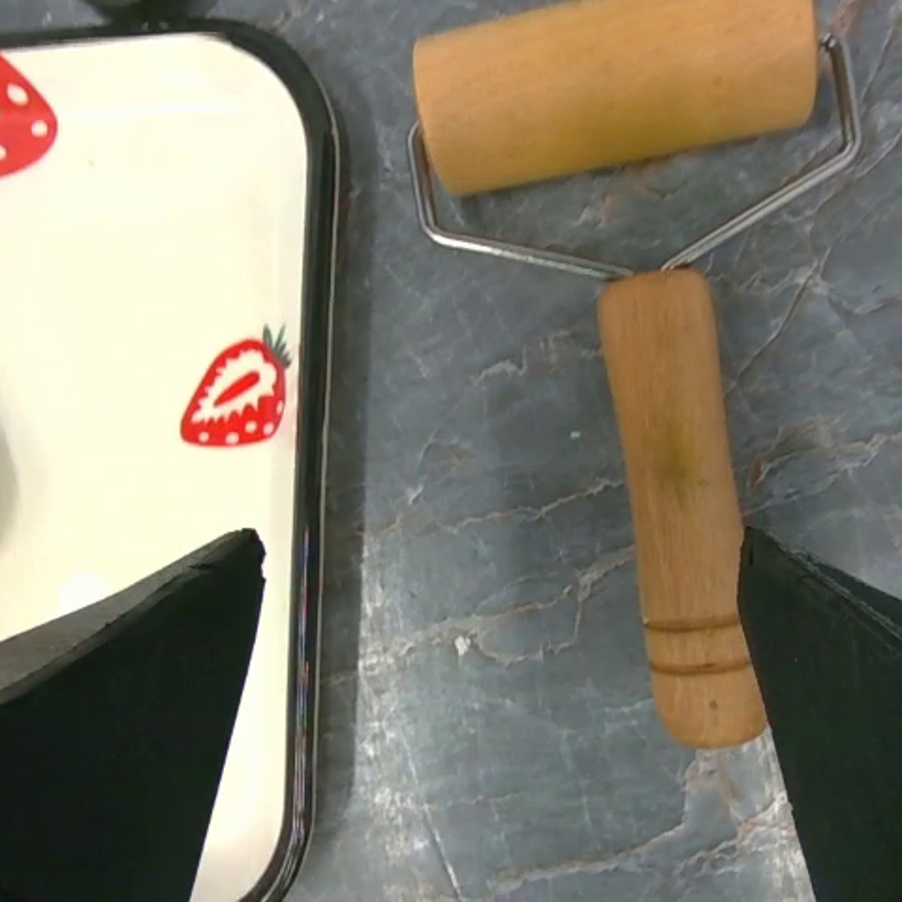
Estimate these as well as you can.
Q1. what is distance of the wooden handle @ <679, 489> to the camera
Use centimetres. Use a full sentence.
A1. The wooden handle @ <679, 489> sits 19.3 cm from the camera.

Q2. How wide is the wooden handle @ <679, 489>, for grasping purposes? Use centimetres. Use a full sentence.
A2. The physical width of the wooden handle @ <679, 489> comes out to 2.5 cm.

Q3. Tell me the distance between the camera and the wooden roller @ <617, 85>. Use centimetres. Use a full sentence.
A3. The z-distance from the camera to the wooden roller @ <617, 85> is 18.9 cm.

Q4. The wooden handle @ <679, 489>, length end to end? Use centimetres. Use a full sentence.
A4. At its longest, the wooden handle @ <679, 489> measures roughly 11.4 cm.

Q5. Give an estimate of the distance between the wooden handle @ <679, 489> and the wooden roller @ <617, 85>. Use centimetres. Use a full sentence.
A5. Measured point to point, the wooden handle @ <679, 489> and the wooden roller @ <617, 85> are 9.6 cm apart.

